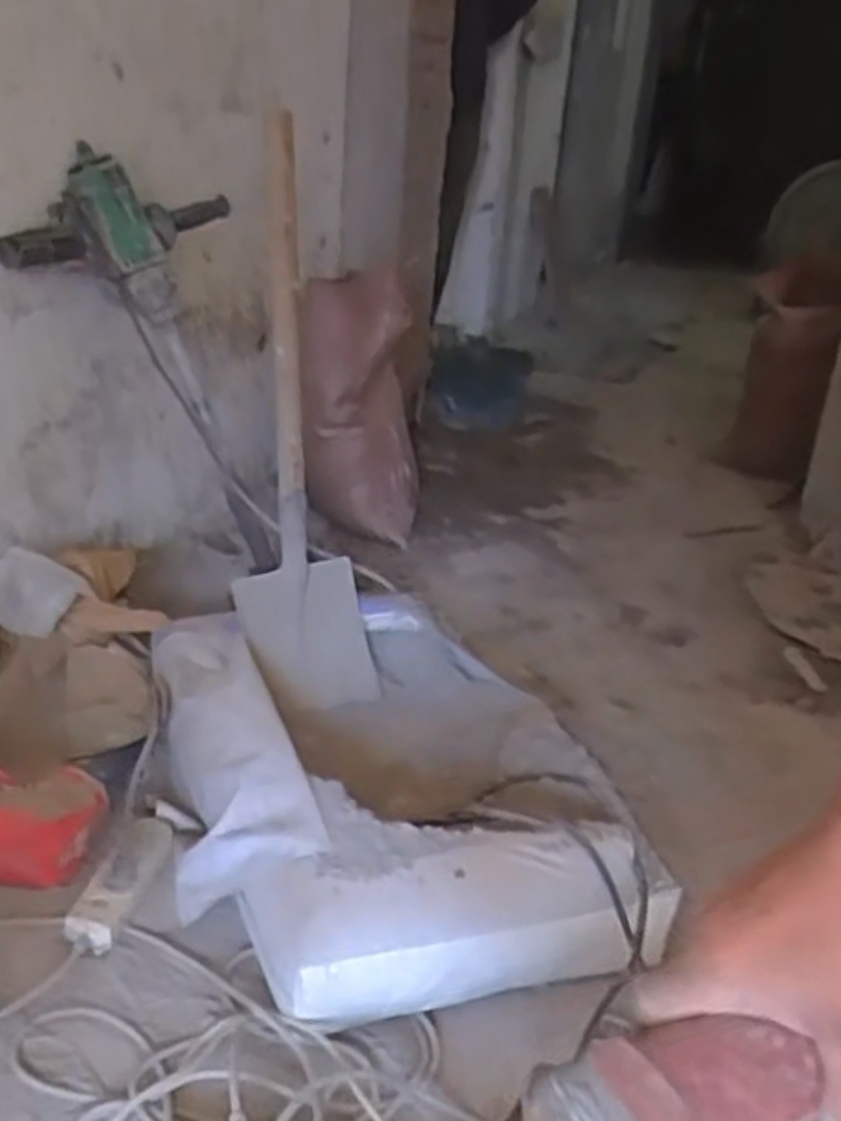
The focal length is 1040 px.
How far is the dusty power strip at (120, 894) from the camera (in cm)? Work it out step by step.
Endpoints: (160, 818), (80, 950)
Physical span ≈ 16.5 cm
Apparent span = √((160 - 80)² + (950 - 818)²) = 154 px
Distance from the camera = focal length · physical span / apparent span = 1040 · 16.5 / 154 = 111.4 cm
